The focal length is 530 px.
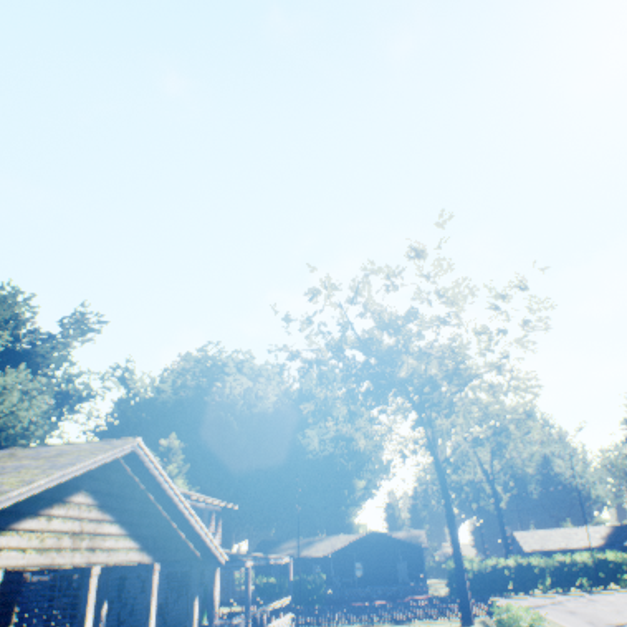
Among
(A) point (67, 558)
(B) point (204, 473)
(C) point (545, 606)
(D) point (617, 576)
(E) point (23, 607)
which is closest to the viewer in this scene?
(A) point (67, 558)

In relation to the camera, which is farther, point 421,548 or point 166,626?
point 421,548

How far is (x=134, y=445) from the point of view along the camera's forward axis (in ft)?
34.4

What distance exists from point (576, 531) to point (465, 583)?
136ft

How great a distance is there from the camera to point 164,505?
40.5ft

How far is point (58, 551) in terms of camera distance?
8.73m

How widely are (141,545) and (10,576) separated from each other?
5.80 m

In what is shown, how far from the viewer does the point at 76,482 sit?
9429 mm

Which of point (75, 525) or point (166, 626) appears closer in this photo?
point (75, 525)

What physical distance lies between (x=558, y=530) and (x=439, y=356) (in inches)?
1879

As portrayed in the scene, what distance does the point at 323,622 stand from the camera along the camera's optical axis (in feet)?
114

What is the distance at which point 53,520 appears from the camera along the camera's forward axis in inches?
343

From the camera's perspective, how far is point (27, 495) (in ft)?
24.5

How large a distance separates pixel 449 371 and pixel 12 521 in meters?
23.7

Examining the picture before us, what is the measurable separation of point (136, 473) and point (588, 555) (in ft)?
166

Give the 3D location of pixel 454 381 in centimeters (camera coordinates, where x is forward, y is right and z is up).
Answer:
(3114, 852, -420)

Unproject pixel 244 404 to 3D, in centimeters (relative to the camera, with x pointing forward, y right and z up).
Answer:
(7954, -1009, -1396)

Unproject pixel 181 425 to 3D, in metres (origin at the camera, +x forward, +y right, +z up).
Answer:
(80.81, -19.66, -17.35)

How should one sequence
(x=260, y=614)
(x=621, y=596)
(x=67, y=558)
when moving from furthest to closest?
(x=621, y=596), (x=260, y=614), (x=67, y=558)

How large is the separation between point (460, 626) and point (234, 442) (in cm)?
4971

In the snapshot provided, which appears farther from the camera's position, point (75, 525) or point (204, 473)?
point (204, 473)

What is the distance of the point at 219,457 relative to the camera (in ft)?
250

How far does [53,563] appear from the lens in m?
8.58
